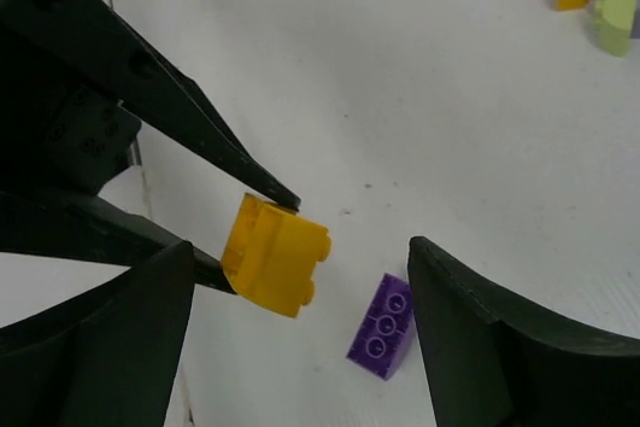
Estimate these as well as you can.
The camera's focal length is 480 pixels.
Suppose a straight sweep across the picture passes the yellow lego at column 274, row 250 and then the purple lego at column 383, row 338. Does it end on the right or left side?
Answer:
Right
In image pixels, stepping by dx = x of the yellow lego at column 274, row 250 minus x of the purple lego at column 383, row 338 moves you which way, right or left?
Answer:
Left
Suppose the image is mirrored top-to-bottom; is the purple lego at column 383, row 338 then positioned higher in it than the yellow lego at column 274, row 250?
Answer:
Yes
